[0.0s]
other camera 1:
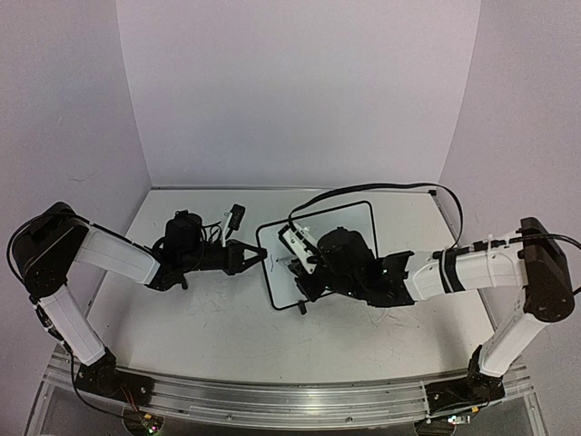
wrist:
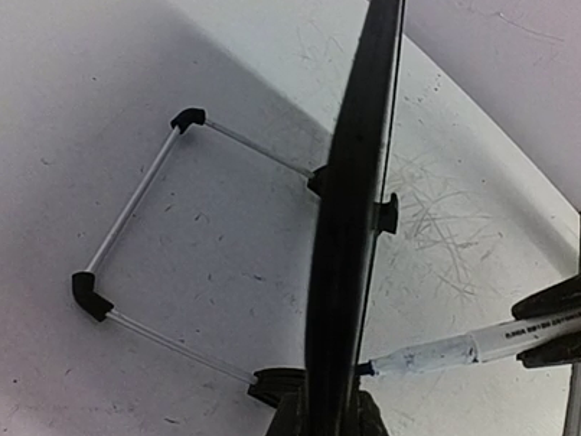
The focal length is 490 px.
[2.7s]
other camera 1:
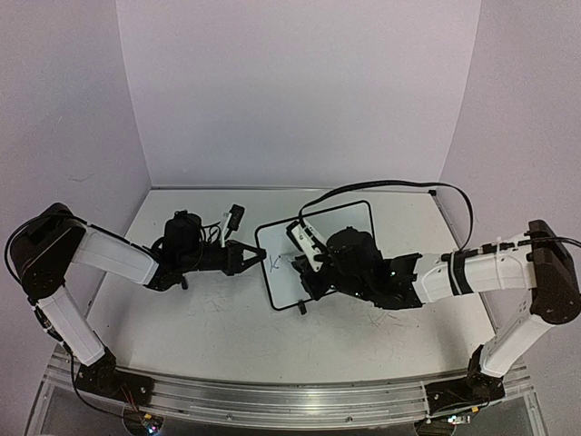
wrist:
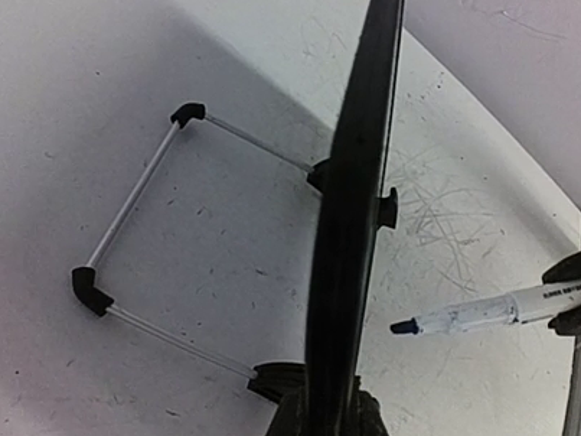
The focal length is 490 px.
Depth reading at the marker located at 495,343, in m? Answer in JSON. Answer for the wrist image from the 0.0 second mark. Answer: {"value_m": 0.129}
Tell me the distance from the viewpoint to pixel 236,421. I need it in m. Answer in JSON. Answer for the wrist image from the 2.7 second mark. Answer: {"value_m": 0.235}
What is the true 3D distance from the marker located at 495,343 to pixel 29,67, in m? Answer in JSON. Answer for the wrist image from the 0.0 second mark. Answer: {"value_m": 0.308}
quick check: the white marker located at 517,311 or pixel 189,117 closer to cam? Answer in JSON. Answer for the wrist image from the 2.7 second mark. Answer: {"value": "white marker located at 517,311"}
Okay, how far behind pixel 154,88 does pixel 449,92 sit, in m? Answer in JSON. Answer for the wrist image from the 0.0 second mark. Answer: {"value_m": 0.275}
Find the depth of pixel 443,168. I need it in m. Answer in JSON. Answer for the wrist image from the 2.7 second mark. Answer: {"value_m": 0.479}
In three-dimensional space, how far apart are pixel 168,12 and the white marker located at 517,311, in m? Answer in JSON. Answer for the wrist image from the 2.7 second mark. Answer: {"value_m": 0.371}
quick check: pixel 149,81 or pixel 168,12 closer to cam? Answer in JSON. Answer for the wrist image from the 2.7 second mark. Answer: {"value": "pixel 149,81"}
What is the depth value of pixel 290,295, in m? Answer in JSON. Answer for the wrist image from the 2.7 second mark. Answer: {"value_m": 0.297}
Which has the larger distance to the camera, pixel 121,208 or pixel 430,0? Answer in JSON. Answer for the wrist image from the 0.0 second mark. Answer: {"value": "pixel 430,0"}
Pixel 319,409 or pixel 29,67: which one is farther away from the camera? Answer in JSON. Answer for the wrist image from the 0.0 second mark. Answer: {"value": "pixel 29,67"}
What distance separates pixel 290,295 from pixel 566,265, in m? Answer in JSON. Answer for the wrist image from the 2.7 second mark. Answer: {"value_m": 0.186}
